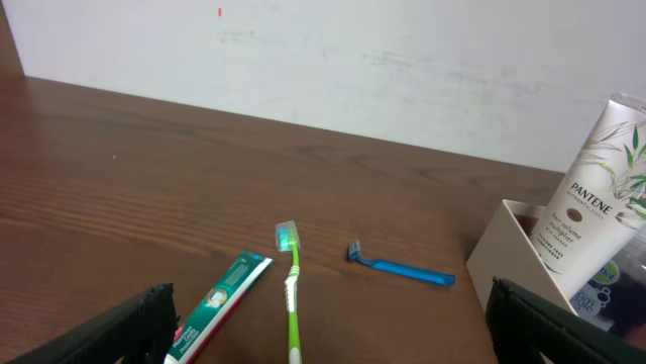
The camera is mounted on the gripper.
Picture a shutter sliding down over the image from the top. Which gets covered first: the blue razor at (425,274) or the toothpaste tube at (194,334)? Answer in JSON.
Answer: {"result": "the blue razor"}
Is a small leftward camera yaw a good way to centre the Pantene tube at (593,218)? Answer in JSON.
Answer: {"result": "no"}
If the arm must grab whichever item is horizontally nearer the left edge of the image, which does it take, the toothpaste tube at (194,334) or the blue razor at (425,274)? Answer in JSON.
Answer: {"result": "the toothpaste tube"}
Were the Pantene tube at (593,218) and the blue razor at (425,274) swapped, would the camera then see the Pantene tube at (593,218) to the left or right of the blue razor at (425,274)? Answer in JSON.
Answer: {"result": "left"}
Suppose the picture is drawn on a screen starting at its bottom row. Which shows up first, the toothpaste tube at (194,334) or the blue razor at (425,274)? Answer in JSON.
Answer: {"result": "the toothpaste tube"}
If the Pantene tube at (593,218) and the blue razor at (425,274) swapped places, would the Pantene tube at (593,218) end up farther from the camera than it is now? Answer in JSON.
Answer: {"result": "yes"}
